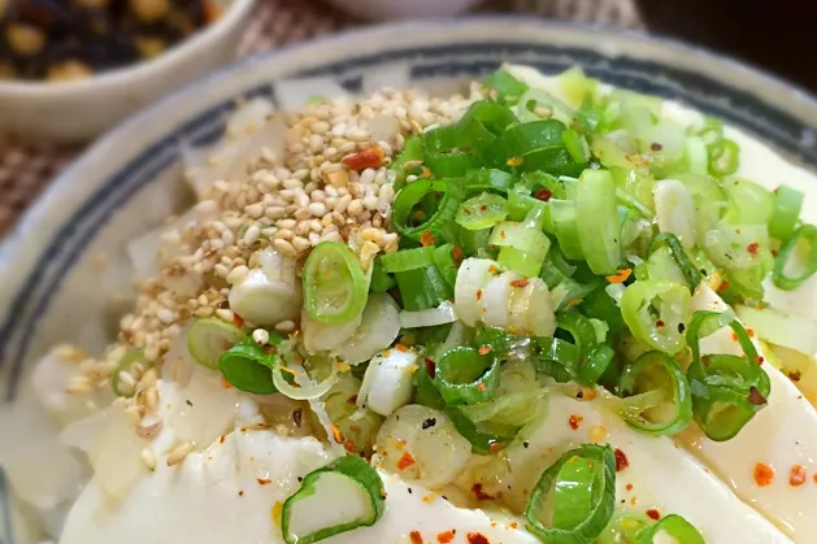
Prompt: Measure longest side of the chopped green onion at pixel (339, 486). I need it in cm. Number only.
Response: 1.9

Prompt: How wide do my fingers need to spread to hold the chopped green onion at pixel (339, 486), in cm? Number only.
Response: 1.2

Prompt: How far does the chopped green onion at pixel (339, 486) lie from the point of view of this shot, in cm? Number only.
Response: 27.8

